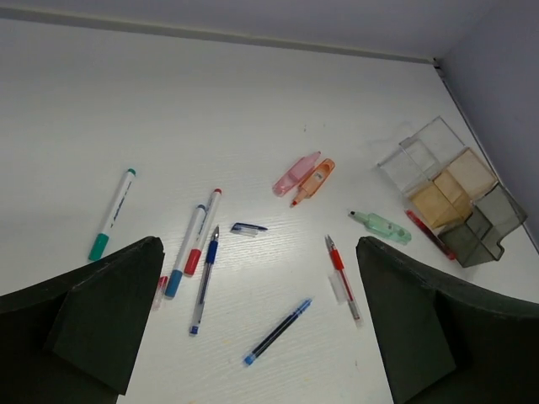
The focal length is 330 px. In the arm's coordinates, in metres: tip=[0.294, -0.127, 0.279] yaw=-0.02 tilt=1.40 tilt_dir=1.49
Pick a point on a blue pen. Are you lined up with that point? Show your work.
Blue pen: pixel (292, 317)
Where the gripper would land if it went straight down: (183, 328)
Offset right in the image: about 0.133 m
Offset up in the image: about 0.019 m
Image right, in the arm's axes = (cos(yaw), sin(yaw)) = (cos(-0.02), sin(-0.02)) = (1.000, -0.020)
Image up, in the arm's axes = (-sin(yaw), cos(yaw)) = (0.020, 1.000)
Move = offset right * image right + offset up * image up = 0.133 * (1.000, -0.020) + 0.019 * (0.020, 1.000) = (0.133, 0.016) m
New position = tip + move = (0.294, -0.127) + (0.133, 0.016) = (0.427, -0.111) m
Distance to move = sqrt(0.133^2 + 0.016^2) = 0.134 m
Lined up (within 0.02 m)? 0.134 >= 0.02, so no
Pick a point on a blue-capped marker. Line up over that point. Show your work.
Blue-capped marker: pixel (195, 223)
Where the gripper would land if it went straight down: (183, 328)
Offset right in the image: about -0.002 m
Offset up in the image: about 0.126 m
Image right, in the arm's axes = (cos(yaw), sin(yaw)) = (cos(-0.02), sin(-0.02)) = (1.000, -0.020)
Image up, in the arm's axes = (-sin(yaw), cos(yaw)) = (0.020, 1.000)
Move = offset right * image right + offset up * image up = -0.002 * (1.000, -0.020) + 0.126 * (0.020, 1.000) = (0.001, 0.126) m
New position = tip + move = (0.294, -0.127) + (0.001, 0.126) = (0.295, -0.001) m
Distance to move = sqrt(0.001^2 + 0.126^2) = 0.126 m
Lined up already (within 0.02 m)? 0.126 >= 0.02, so no
